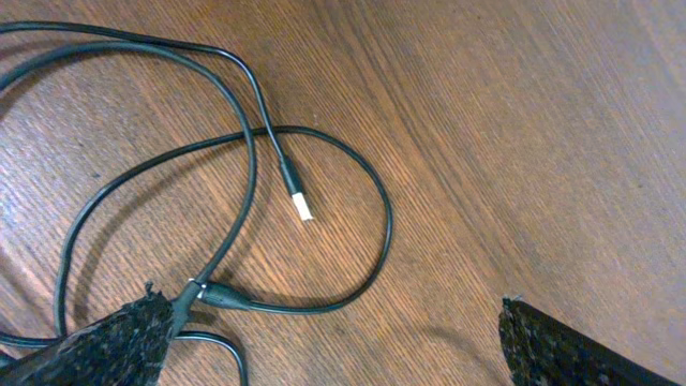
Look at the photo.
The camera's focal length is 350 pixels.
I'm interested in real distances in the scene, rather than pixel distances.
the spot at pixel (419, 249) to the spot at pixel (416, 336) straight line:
46 millimetres
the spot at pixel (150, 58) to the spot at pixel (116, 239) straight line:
84 millimetres
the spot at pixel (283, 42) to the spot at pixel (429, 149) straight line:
101 millimetres
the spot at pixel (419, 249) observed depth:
193 millimetres
